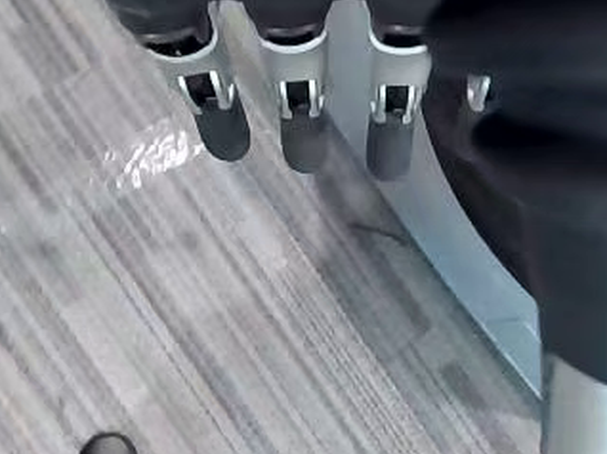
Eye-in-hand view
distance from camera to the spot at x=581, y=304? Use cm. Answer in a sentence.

I'd estimate 8.8 centimeters.

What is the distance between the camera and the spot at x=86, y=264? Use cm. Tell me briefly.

Depth: 67.9 centimeters.

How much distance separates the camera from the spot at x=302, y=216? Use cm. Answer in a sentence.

That's 73.0 centimeters.

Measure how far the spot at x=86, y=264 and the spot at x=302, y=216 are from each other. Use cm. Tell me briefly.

approx 25.9 centimeters

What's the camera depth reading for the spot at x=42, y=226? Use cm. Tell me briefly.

67.9 centimeters or so.

